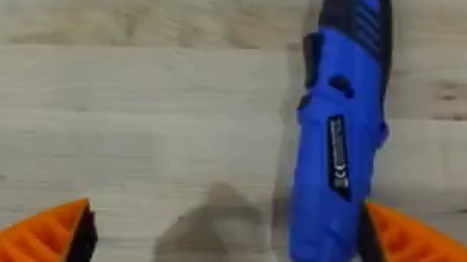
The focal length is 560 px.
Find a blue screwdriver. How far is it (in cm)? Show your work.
Position in the image: (349, 45)
Endpoints: (300, 132), (384, 139)
Size in the image = √((384 - 300)² + (139 - 132)²) = 84 px
Real size ≈ 5.1 cm
Distance = focal length × real size / size in the image = 560 × 5.1 / 84 = 34.0 cm
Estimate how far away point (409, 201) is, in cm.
36.5
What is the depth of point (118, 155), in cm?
37.7
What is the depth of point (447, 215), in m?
0.363
